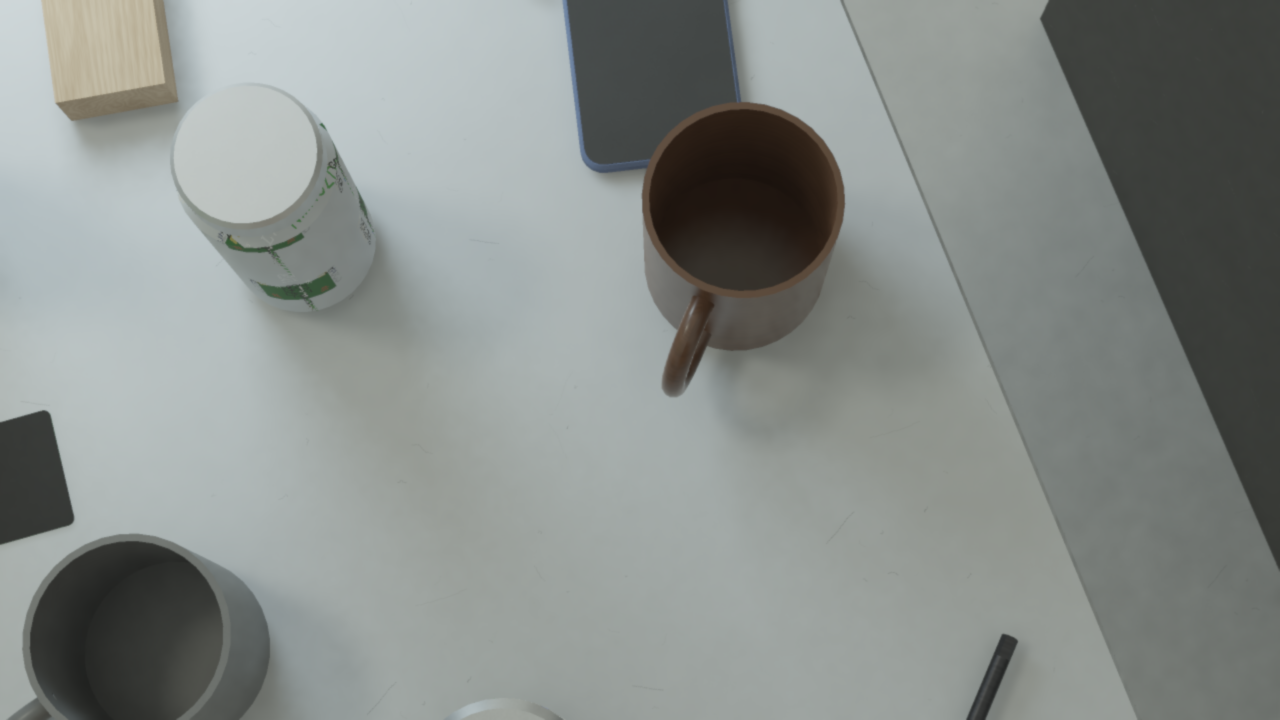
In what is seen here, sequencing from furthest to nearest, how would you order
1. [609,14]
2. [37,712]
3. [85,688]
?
[609,14] > [85,688] > [37,712]

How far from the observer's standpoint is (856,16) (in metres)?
1.853

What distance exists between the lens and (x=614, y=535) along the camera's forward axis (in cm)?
91.3

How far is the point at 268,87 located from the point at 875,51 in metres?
1.108

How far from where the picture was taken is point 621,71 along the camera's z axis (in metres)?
0.948

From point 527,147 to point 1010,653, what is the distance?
314 mm

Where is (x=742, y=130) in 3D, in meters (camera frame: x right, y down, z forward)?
(0.043, -0.097, 0.872)

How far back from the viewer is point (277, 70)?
0.959 metres

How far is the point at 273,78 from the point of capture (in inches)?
37.71

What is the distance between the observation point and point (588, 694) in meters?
0.899

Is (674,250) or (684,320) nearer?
(684,320)

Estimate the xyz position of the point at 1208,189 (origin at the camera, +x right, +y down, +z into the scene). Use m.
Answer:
(0.438, -0.131, 1.592)

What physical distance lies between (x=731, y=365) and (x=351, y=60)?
0.227 metres

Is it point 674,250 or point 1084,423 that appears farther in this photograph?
point 1084,423

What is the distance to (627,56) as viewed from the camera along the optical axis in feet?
3.114

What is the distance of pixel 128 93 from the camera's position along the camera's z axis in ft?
3.065

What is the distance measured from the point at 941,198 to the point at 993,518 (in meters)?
0.937

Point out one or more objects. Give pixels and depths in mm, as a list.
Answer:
- mug (737, 230): 936 mm
